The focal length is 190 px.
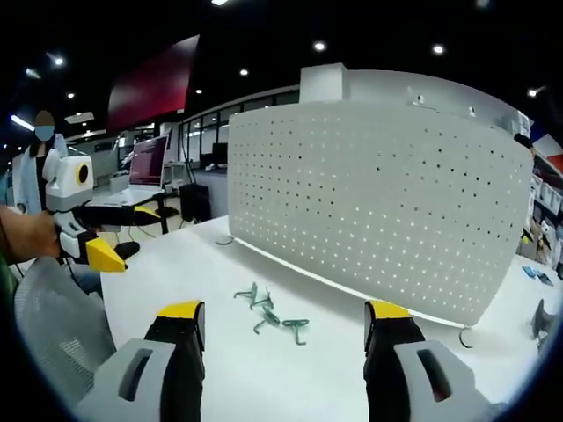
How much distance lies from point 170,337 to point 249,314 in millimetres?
254

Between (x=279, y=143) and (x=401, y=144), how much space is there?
245 mm

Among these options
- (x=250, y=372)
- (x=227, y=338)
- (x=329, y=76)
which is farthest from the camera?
(x=329, y=76)

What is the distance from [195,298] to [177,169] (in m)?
5.286

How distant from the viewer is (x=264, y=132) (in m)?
0.392

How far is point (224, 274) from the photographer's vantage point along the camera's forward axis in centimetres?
39.2

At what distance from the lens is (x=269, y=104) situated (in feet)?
11.980

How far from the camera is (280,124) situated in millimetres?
361

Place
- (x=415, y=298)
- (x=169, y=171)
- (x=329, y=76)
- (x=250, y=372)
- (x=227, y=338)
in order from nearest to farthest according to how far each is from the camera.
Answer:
(x=250, y=372)
(x=227, y=338)
(x=415, y=298)
(x=329, y=76)
(x=169, y=171)

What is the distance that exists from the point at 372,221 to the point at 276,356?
10.53 inches

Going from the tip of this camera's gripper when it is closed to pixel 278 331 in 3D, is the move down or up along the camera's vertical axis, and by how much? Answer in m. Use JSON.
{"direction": "down", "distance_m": 0.128}

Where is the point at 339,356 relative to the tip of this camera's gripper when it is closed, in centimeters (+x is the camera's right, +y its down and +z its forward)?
(7.1, 15.1, 8.3)

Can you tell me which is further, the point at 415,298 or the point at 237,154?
the point at 237,154

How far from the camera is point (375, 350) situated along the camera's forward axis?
0.062 meters

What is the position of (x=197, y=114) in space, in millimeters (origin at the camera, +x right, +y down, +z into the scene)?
(-2706, -3209, 4677)

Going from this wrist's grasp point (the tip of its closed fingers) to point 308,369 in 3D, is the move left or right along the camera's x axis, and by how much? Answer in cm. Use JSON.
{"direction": "right", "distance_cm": 2.2}

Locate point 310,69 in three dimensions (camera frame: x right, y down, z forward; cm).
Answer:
(41.9, -236.0, 222.5)

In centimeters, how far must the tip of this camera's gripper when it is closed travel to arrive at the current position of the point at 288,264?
32.8

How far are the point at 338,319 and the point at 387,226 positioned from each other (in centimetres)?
18.4

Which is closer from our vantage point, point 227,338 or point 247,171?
point 227,338

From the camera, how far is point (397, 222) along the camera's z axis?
269mm

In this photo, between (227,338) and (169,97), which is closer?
(227,338)

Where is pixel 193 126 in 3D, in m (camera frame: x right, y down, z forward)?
(-2.842, -2.880, 4.825)

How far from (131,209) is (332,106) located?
14.64 inches

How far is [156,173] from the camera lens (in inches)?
25.39

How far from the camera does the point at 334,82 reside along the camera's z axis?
2.101m

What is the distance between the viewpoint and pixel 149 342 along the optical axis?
53 mm
